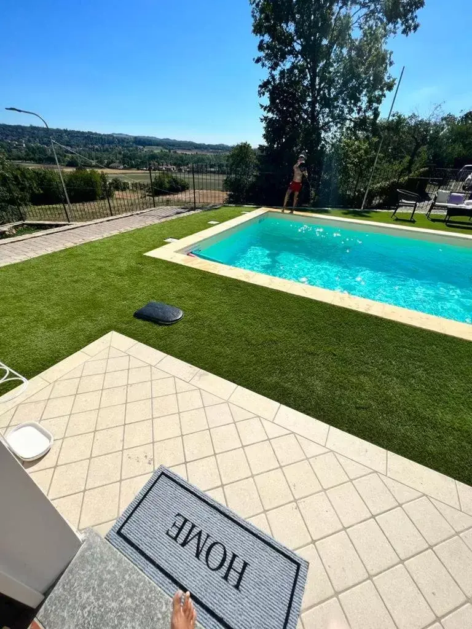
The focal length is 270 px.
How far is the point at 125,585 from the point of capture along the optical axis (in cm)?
173

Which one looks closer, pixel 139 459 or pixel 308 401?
pixel 139 459

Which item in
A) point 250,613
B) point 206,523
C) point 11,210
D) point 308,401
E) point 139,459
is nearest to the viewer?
point 250,613

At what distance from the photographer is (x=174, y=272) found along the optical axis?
19.7 feet

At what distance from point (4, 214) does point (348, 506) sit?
15.7 m

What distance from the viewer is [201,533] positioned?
210 centimetres

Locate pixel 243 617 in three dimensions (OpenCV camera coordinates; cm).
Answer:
(5, 197, 177)

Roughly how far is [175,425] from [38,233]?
8.49m

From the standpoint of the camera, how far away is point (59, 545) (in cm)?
165

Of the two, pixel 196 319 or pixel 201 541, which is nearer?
pixel 201 541

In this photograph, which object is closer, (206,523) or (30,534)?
(30,534)

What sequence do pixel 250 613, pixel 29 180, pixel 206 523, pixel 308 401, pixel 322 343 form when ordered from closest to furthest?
1. pixel 250 613
2. pixel 206 523
3. pixel 308 401
4. pixel 322 343
5. pixel 29 180

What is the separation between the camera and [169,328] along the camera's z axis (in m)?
4.31

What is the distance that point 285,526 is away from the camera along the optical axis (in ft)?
6.98

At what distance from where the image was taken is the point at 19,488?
4.31 ft

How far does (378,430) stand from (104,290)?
499cm

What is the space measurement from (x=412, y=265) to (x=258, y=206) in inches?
295

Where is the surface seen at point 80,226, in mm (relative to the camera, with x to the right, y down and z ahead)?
(-5278, -2978, 9273)

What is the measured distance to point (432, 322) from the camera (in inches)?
175

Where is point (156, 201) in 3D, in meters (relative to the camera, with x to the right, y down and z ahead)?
(-6.99, -9.91, 23.95)

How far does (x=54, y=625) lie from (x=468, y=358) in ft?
16.0

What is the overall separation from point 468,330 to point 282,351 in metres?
2.98

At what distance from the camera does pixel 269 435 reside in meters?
2.78
